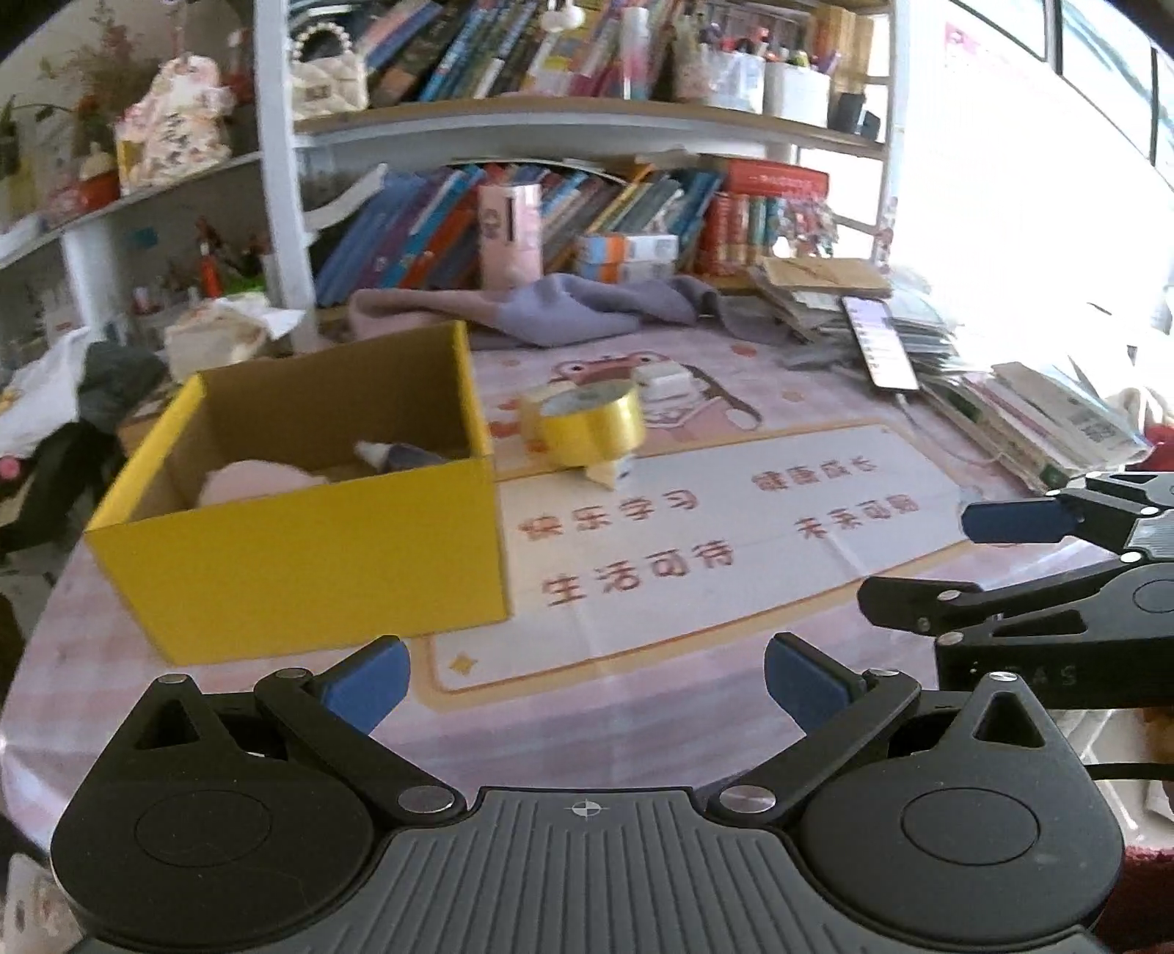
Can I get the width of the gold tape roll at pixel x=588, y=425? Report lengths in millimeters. 80 millimeters.
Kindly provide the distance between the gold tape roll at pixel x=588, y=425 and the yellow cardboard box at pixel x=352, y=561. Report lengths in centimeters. 21.1 centimeters.
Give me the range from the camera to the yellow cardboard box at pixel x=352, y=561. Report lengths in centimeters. 26.1 centimeters.
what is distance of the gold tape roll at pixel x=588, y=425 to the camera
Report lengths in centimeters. 41.0 centimeters.
